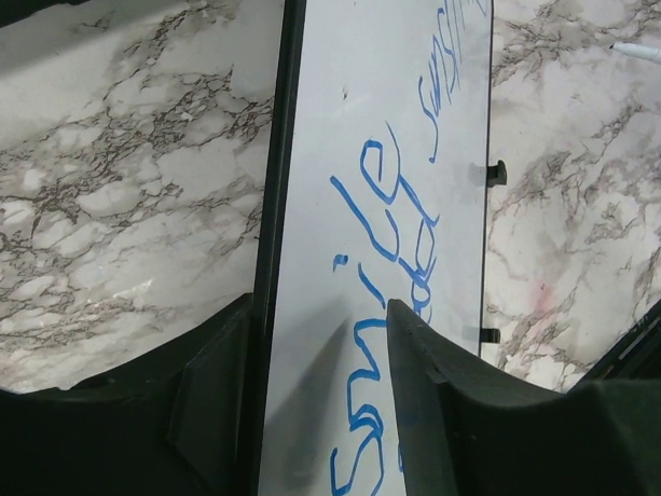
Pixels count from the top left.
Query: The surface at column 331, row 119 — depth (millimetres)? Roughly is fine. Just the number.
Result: 163
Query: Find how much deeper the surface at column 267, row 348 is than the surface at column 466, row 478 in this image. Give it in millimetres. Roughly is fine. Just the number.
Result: 76
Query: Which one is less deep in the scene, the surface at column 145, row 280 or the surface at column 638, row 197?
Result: surface at column 145, row 280
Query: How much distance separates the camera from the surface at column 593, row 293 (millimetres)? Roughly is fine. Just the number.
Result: 450
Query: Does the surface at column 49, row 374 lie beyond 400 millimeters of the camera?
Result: no
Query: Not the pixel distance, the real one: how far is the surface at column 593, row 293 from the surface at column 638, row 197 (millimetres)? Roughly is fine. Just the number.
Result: 140
